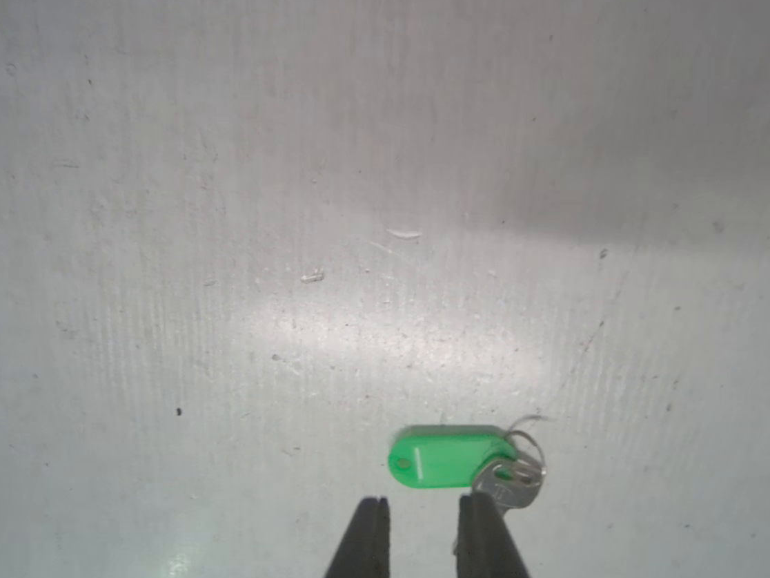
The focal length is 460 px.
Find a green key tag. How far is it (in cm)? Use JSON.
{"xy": [437, 457], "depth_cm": 16.8}
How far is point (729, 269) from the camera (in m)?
0.138
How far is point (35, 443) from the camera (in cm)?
20.2
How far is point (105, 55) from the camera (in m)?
0.147
